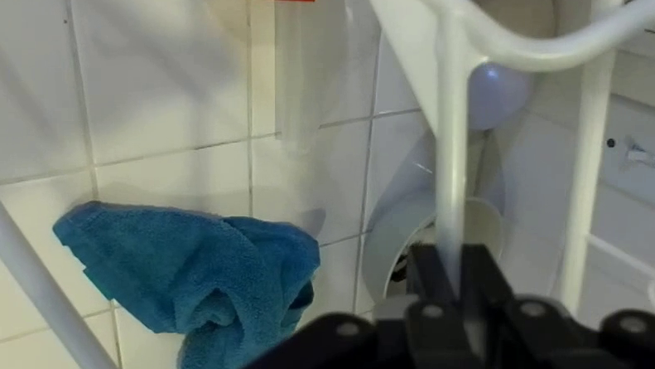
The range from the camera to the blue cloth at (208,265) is 43.4 centimeters.
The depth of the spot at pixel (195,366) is 48.0 centimeters.
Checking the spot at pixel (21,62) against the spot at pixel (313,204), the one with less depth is the spot at pixel (21,62).
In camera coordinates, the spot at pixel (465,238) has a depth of 59.3 centimeters.
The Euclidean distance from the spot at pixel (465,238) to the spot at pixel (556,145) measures 12.7 centimeters.
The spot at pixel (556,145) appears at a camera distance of 52.8 centimeters.
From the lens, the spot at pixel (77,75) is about 36.6 centimeters away.
